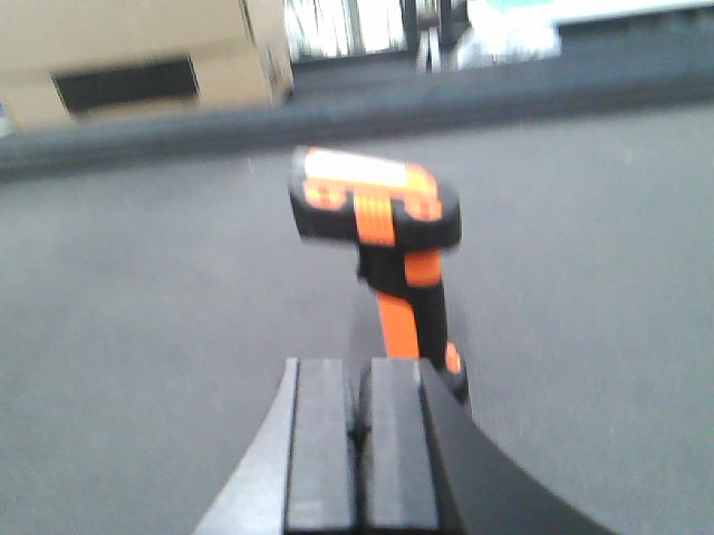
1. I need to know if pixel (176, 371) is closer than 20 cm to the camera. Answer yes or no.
No
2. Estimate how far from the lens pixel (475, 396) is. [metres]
Close to 0.403 m.
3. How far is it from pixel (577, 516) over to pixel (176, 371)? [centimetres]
My estimate is 45.0 cm.
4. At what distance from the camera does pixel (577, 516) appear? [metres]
About 0.072 m from the camera.
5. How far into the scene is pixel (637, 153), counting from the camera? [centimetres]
Maybe 72.3 cm.
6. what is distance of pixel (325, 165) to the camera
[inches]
It's 13.0 in away.
